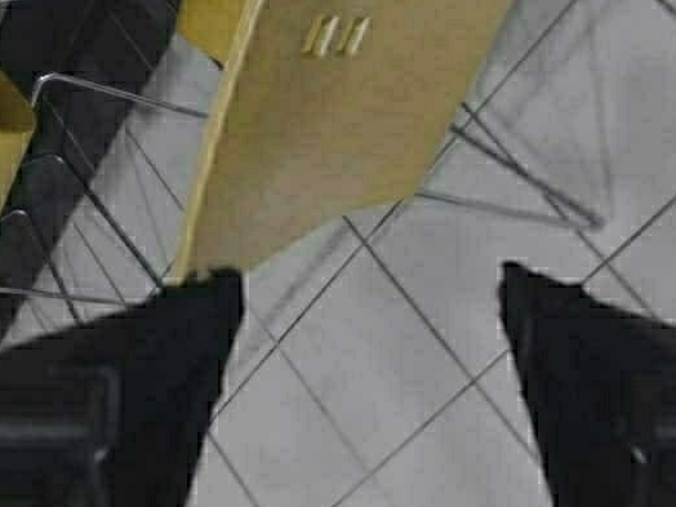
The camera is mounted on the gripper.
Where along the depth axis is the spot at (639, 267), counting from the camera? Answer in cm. Around 109.0cm.
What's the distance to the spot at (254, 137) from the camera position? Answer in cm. Around 43.6cm.
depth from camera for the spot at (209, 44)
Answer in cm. Around 91.6cm.
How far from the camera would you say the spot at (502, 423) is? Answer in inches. Around 49.0in.
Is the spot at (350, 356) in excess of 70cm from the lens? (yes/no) Yes.
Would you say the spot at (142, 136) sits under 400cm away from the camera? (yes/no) Yes.
